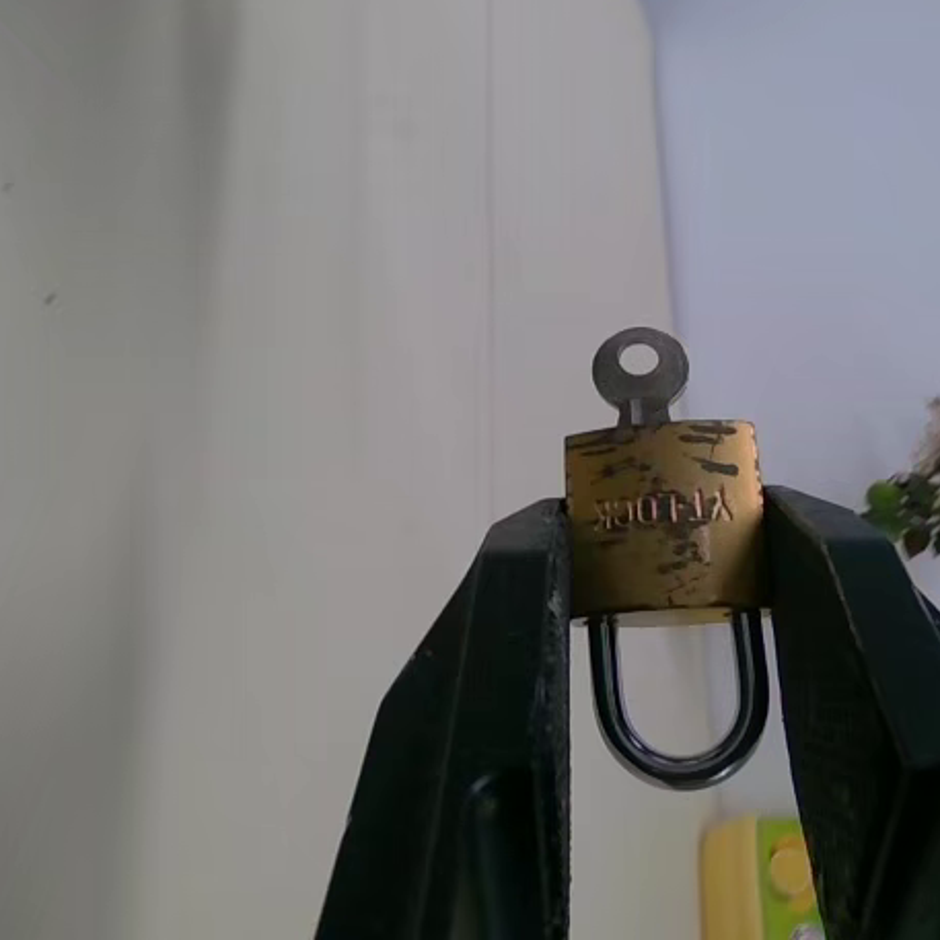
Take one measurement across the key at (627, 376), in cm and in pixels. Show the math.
Real size ≈ 1.3 cm
Edges: (593, 376), (688, 376)
Size in the image = 688 - 593 = 95 px
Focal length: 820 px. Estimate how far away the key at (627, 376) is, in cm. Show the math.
Distance = focal length * real size / size in the image = 820 * 1.3 / 95 = 11.2 cm
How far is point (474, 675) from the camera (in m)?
0.068
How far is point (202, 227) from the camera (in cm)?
20.3
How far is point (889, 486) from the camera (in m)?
0.563
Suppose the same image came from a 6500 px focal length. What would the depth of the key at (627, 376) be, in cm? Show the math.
Distance = focal length * real size / size in the image = 6500 * 1.3 / 95 = 88.9 cm
